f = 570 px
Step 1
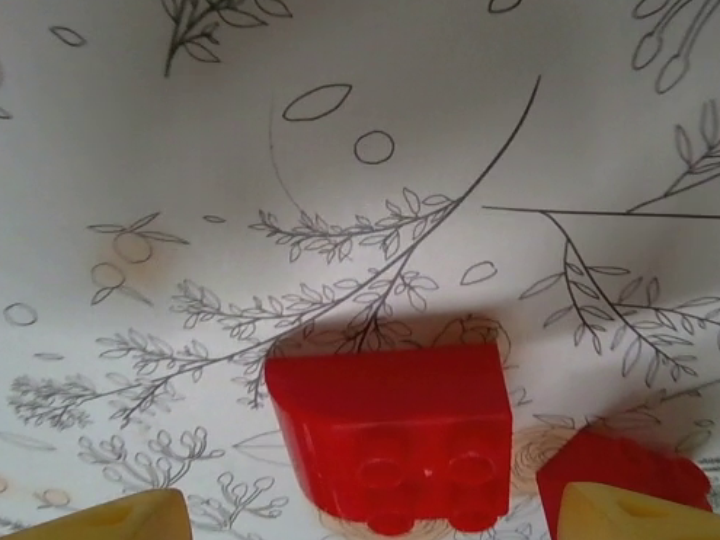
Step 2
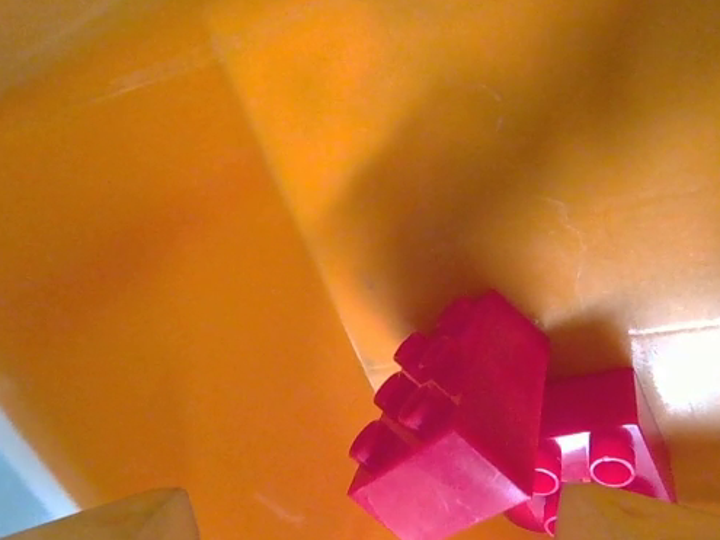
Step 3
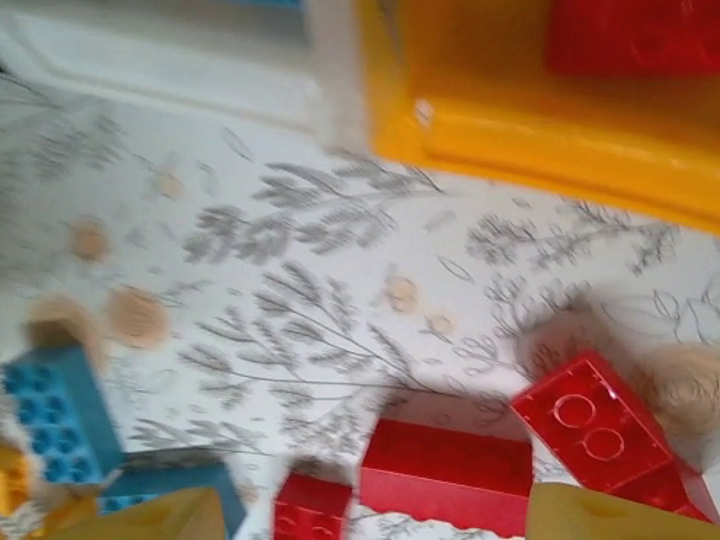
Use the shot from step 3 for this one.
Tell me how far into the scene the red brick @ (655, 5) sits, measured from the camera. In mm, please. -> about 144mm
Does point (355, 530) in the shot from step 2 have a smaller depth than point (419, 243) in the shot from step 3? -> yes
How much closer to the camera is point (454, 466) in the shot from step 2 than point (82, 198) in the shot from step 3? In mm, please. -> 132mm
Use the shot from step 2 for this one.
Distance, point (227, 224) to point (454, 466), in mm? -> about 67mm
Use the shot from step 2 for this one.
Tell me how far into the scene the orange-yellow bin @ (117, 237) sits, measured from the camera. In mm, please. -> about 100mm
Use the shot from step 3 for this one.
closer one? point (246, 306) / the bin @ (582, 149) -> the bin @ (582, 149)
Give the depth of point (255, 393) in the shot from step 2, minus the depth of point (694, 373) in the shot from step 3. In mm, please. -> -73mm
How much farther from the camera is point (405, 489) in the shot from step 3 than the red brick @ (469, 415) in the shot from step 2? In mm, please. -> 101mm
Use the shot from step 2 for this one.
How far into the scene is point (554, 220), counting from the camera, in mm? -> about 119mm
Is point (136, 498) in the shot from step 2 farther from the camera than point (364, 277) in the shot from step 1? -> no
